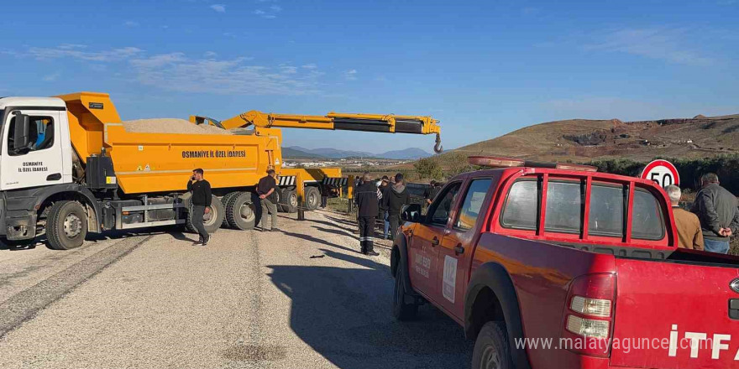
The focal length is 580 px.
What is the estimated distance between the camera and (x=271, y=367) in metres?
5.26

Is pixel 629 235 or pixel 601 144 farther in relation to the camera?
pixel 601 144

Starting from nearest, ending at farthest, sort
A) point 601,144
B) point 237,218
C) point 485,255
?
point 485,255
point 237,218
point 601,144

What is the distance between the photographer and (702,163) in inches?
1054

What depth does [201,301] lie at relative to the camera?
778 cm

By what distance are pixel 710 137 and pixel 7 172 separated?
2491 inches

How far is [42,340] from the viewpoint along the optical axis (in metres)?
5.84

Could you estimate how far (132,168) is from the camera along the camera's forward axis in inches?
554

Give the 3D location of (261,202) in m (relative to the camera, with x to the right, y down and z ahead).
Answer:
(-3.05, 0.51, 16.52)

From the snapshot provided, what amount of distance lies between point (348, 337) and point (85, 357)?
2.57m

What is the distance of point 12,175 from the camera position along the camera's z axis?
11.7 meters

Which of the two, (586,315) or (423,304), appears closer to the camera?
(586,315)

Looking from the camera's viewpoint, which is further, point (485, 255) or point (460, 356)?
point (460, 356)

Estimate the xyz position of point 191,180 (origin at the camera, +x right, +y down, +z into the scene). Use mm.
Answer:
(-4211, -90, 13836)

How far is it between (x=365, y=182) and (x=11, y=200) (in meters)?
7.20

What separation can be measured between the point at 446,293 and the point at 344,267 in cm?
570

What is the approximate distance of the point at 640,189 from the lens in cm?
502

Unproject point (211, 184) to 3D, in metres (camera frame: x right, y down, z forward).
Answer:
(-4.36, -0.01, 16.08)

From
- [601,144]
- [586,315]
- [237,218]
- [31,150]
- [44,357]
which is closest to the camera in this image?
[586,315]

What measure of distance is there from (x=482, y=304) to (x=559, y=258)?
1160 mm

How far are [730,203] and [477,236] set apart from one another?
493 cm

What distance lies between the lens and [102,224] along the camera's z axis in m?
13.5

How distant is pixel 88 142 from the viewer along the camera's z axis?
1378 cm
